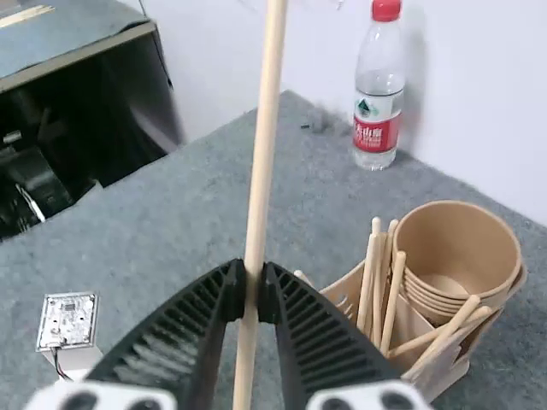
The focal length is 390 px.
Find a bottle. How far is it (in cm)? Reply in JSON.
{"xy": [380, 72], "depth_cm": 46.1}
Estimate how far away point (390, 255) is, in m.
0.27
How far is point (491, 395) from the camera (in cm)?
33.5
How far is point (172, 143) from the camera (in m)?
1.53
